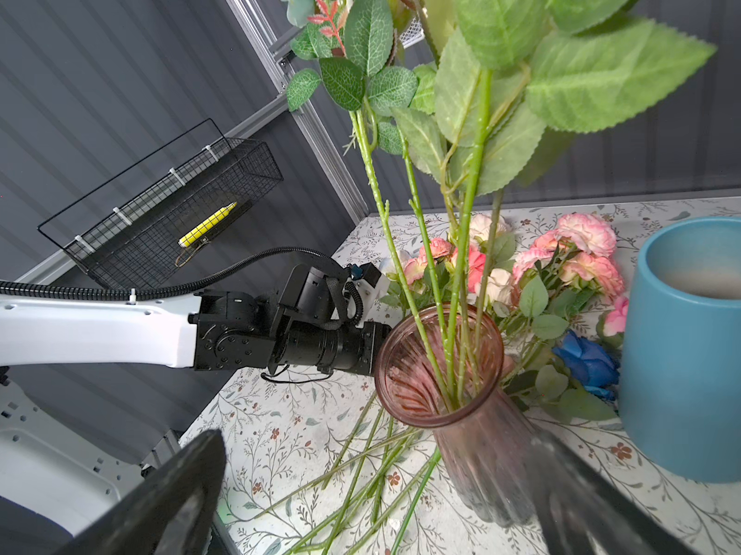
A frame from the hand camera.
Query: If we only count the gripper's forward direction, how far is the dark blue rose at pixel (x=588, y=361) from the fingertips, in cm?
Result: Roughly 19.3 centimetres.
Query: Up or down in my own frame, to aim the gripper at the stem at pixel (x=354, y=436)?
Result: In the gripper frame, pointing straight at the stem at pixel (x=354, y=436) requires the gripper to move down.
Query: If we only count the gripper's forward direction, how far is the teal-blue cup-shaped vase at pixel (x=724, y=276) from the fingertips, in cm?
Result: Roughly 12.9 centimetres.
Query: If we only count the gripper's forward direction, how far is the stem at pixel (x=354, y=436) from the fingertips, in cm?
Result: Roughly 25.6 centimetres.
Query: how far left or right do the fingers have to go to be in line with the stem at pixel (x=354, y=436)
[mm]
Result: I'd say 41 millimetres to the left.
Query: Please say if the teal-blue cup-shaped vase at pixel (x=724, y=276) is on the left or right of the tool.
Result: The teal-blue cup-shaped vase at pixel (x=724, y=276)? right.
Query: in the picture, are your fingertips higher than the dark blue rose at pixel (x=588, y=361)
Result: No.
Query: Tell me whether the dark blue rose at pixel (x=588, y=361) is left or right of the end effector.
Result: The dark blue rose at pixel (x=588, y=361)? right.
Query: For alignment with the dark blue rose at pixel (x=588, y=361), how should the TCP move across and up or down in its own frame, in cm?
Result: Shift 21.8 centimetres to the right and 13.6 centimetres down.
